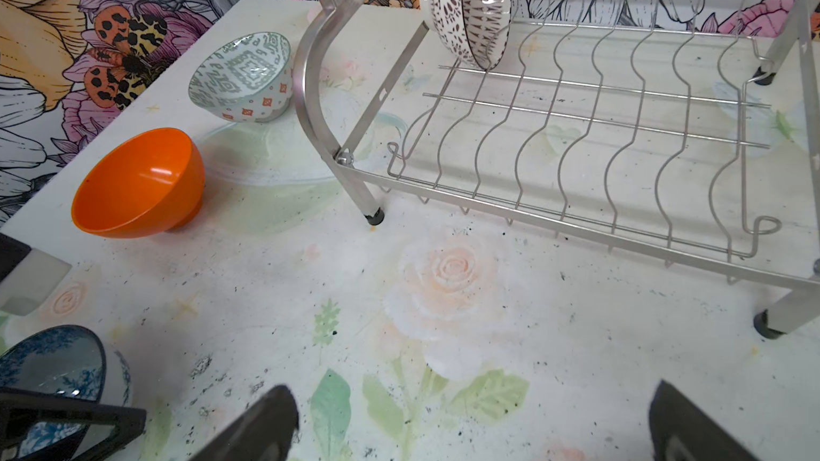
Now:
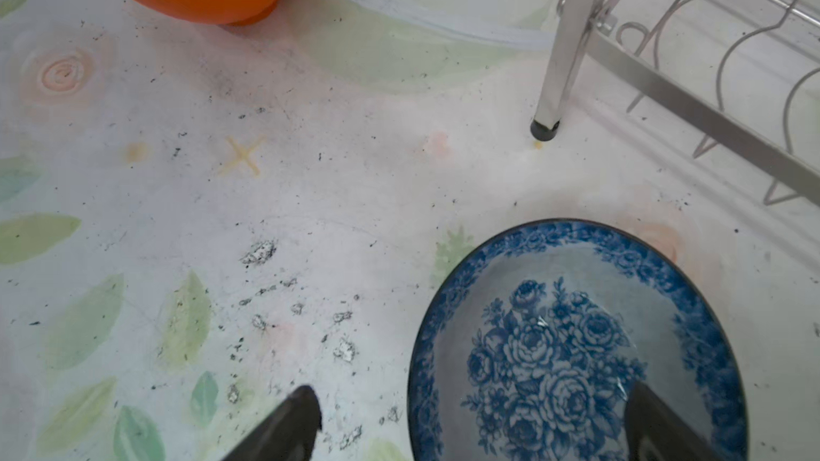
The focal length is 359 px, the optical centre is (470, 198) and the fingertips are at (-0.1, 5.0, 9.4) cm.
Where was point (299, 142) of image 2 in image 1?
[222, 285]
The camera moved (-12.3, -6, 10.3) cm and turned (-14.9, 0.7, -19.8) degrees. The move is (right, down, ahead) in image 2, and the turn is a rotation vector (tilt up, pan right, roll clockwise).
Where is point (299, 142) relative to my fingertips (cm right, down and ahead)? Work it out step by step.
In image 1: (222, 285)
Lens distortion: small
Without the rotation = (222, 285) rotated by (14.9, -0.7, 19.8) degrees = (216, 102)
Shift in x = 216 − 299 = -83 px
Pixels from centre = 216 − 470 = -254 px
Depth = (focal length × move right − pixels from centre × move ahead) / shift = (359 × (-12.3) − (-254) × 10.3) / (-83) = (-4415.7 − (-2616.2)) / (-83) = -1799.5 / (-83) = 21.7 cm
Right of the camera ≈ -10.3 cm
Down from the camera ≈ -3.2 cm
Offset = (right, down, depth) − fingertips = (-10.3, -3.2, 21.7) − (-0.1, 5.0, 9.4) = (-10.2, -8.2, 12.3) cm
Is that point where the fingertips would close? no
